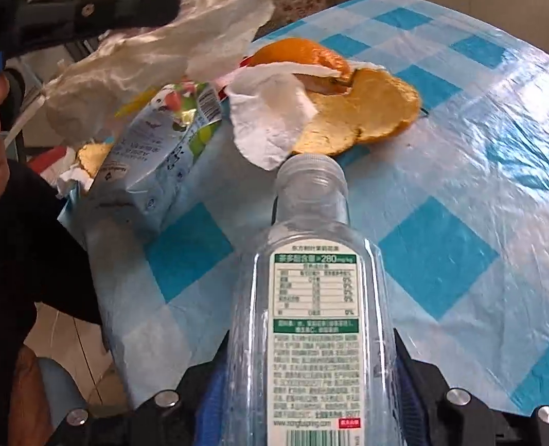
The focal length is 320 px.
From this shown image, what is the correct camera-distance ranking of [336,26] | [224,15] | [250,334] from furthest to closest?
1. [336,26]
2. [224,15]
3. [250,334]

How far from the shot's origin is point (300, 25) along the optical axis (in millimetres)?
316

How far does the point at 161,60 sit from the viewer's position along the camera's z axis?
0.389ft

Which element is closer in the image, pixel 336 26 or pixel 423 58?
pixel 423 58

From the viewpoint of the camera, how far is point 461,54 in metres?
0.220

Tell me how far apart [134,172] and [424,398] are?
18.9 centimetres

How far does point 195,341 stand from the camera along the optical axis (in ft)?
0.499

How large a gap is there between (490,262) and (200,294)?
152 mm

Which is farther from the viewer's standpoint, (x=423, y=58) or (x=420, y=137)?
(x=423, y=58)

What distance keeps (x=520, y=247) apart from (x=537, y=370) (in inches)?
2.52

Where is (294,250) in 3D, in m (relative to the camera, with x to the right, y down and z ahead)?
(0.007, 0.010, 0.111)

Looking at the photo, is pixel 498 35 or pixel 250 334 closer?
pixel 250 334

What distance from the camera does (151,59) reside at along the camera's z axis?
4.57 inches

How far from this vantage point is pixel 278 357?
89mm

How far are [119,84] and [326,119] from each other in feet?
0.410

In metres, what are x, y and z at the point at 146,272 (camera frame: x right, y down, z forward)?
(-0.082, 0.029, 0.187)

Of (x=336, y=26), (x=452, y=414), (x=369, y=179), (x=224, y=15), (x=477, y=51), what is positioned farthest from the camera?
(x=336, y=26)

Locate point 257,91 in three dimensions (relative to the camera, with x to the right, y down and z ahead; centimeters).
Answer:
(-1.2, -8.1, 18.3)

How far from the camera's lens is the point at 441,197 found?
0.155m

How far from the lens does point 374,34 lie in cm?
26.7

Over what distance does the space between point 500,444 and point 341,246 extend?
0.276 feet

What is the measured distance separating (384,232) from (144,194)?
0.466 feet

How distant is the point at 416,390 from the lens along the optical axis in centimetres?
7.3
